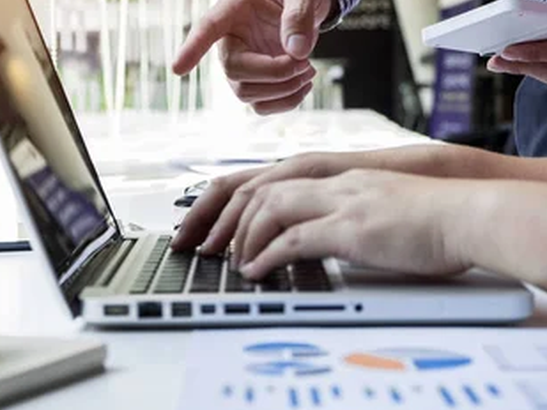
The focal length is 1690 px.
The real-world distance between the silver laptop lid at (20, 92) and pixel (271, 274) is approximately 176 millimeters.
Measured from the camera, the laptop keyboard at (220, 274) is 883 millimeters away.
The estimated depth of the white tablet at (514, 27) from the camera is 1136 millimeters.
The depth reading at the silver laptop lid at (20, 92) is 936 millimeters.
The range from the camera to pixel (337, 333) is 820 millimeters.
